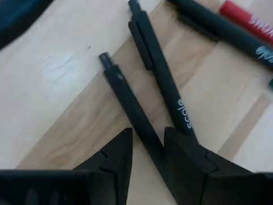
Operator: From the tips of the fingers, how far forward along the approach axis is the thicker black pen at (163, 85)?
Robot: 0.8 cm.
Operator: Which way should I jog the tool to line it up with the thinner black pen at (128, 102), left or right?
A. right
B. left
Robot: B.
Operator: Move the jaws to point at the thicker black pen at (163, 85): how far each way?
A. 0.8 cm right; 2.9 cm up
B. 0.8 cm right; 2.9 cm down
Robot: A.
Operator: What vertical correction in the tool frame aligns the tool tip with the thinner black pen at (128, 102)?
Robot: 2.0 cm up.
